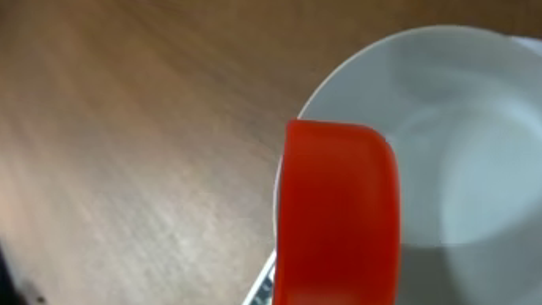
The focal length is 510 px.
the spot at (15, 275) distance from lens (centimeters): 56.4
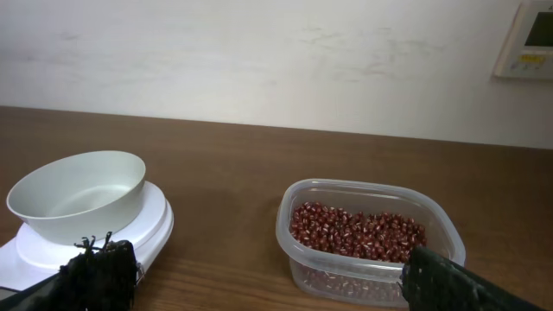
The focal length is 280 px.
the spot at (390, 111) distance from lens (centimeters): 58.2
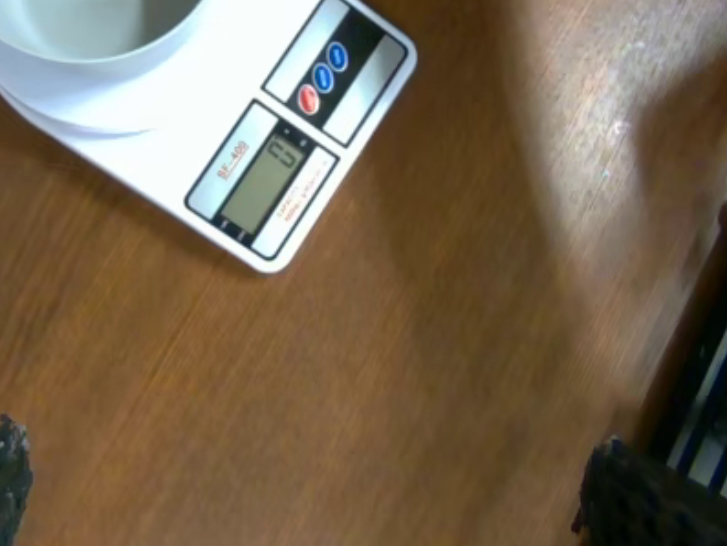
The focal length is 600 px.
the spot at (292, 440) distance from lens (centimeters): 31.6
